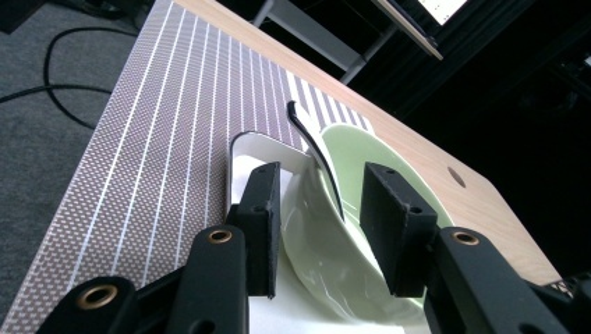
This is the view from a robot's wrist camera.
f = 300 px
Input: camera to the spot at <548, 224> longer than camera to the spot at <310, 22>?
Output: no
Input: camera to the spot at <119, 107> longer than camera to the spot at <354, 95>?
Output: no
Input: camera to the spot at <310, 18> longer than camera to the spot at <135, 273>?
Output: yes
Input: For this image, determine the depth of the spot at <117, 159>.
Output: 15.9cm
Input: Compute the norm of the vector from the spot at <548, 224> to the spot at <135, 273>.
Output: 161.8cm
Input: Give the 3D distance separating the spot at <119, 107> and the spot at <310, 22>.
Output: 199.9cm
